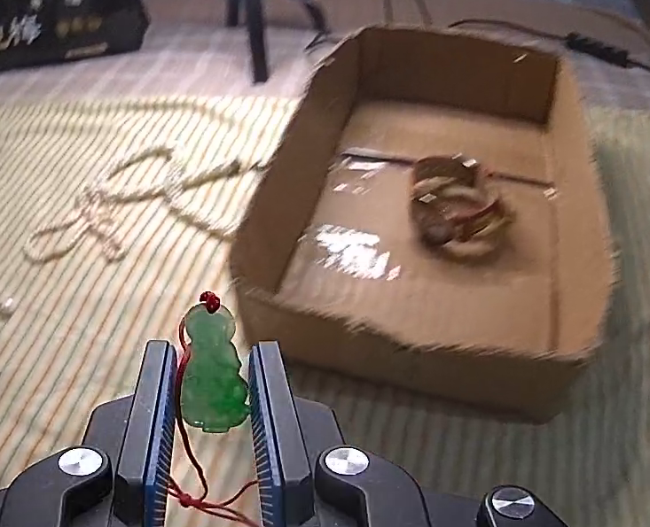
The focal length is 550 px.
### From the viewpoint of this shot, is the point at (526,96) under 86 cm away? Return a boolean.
True

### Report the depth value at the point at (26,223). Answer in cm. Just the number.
35.1

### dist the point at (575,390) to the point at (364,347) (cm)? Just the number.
12.3

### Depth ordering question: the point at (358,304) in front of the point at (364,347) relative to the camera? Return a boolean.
False

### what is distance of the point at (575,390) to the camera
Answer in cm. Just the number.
25.7

